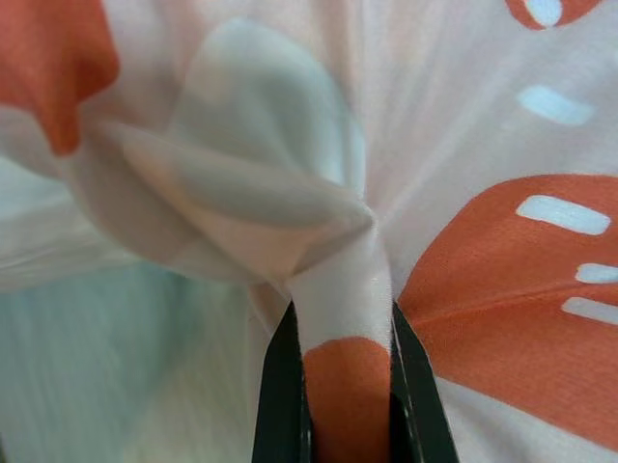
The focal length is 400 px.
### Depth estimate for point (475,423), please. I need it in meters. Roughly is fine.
0.09 m

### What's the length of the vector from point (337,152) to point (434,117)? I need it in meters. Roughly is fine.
0.03 m

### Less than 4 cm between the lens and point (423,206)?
no

